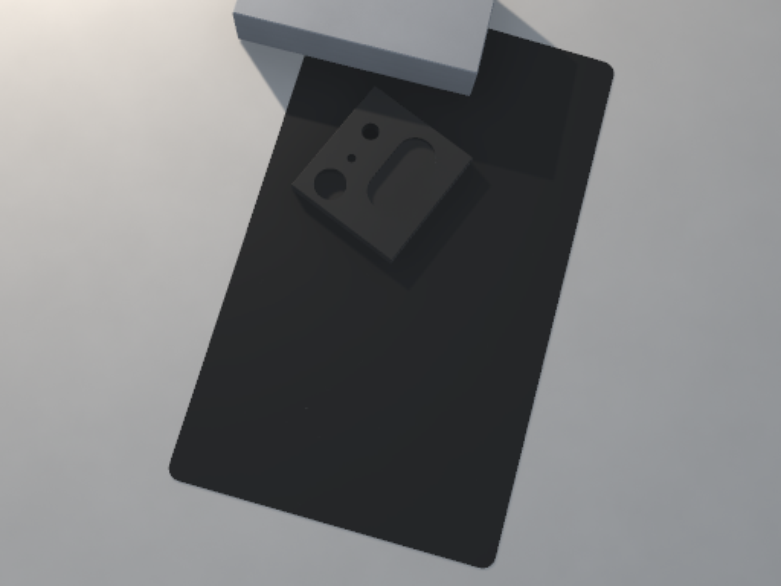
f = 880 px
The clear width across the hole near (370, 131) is 1.3 cm.
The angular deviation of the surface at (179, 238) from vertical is 90 degrees.
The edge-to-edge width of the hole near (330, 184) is 2.3 cm.
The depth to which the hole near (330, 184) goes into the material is 0.8 cm.
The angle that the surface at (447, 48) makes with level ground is 0 degrees.
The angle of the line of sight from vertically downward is 12 degrees.
